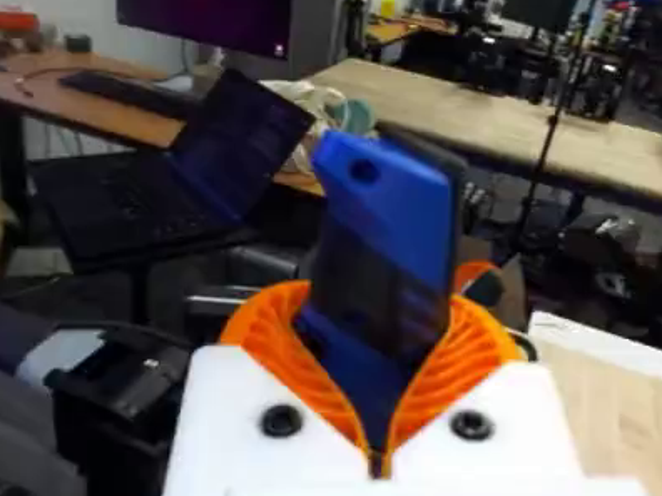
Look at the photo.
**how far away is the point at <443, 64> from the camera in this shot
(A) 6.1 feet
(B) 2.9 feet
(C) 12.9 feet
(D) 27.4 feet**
C

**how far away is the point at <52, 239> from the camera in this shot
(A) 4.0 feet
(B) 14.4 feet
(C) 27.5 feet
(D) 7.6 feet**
D

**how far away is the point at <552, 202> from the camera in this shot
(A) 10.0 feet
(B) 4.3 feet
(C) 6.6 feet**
A

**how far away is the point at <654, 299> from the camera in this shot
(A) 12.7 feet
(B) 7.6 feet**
B

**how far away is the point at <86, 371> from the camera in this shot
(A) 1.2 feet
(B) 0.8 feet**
A

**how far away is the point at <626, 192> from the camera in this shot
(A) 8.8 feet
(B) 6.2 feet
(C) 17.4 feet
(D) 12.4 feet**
B

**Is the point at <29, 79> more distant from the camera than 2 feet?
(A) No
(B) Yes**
B

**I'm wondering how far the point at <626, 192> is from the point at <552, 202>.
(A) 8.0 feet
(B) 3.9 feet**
B

